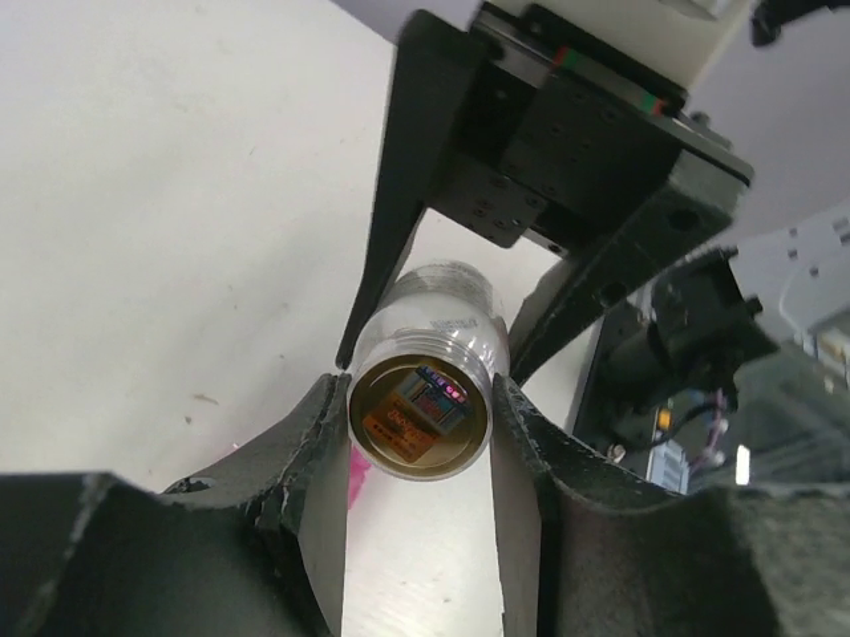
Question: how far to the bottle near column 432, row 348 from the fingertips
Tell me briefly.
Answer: Roughly 0.020m.

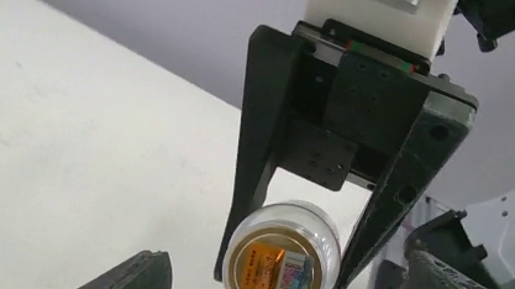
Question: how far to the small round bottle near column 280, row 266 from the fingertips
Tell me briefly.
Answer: Roughly 0.036m.

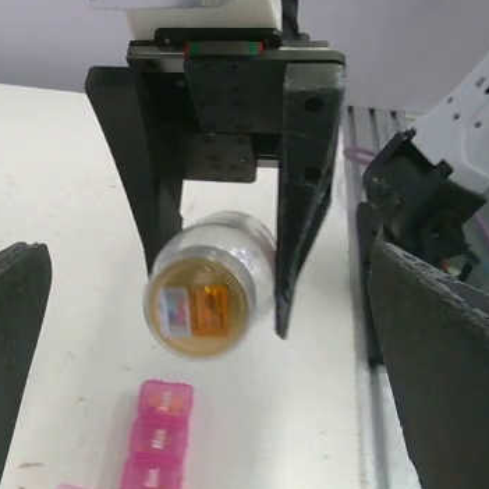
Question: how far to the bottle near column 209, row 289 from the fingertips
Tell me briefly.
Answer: Roughly 0.047m.

